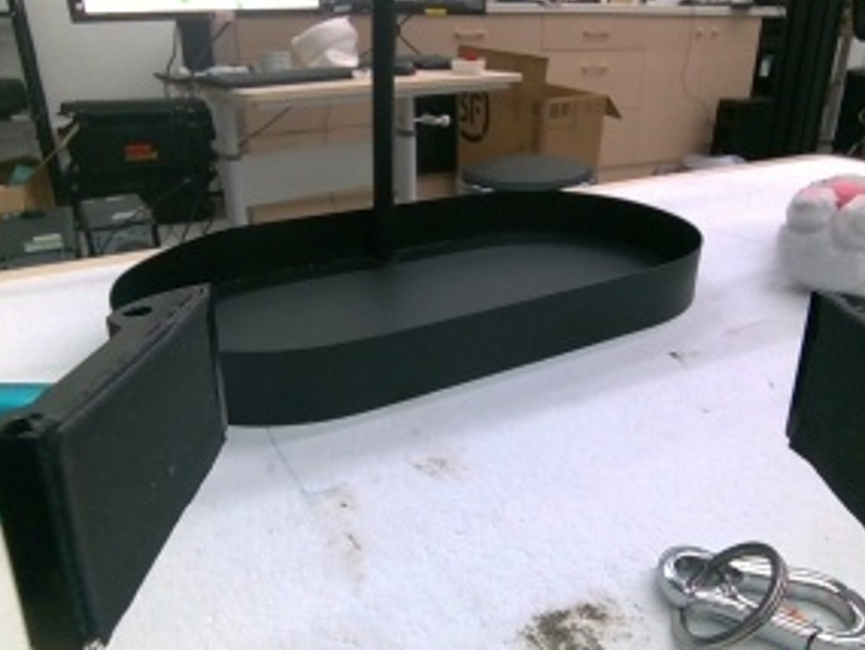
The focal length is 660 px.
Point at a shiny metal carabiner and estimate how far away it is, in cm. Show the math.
Position in the image: (720, 590)
Endpoints: (666, 596), (860, 596)
Size in the image = 860 - 666 = 194 px
Actual size ~ 4.9 cm
Depth = focal length * actual size / size in the image = 660 * 4.9 / 194 = 16.7 cm
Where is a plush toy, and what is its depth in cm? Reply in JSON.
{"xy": [857, 223], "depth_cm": 32.3}
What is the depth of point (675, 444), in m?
0.23
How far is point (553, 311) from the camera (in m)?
0.28
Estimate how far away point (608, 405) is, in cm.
25.0
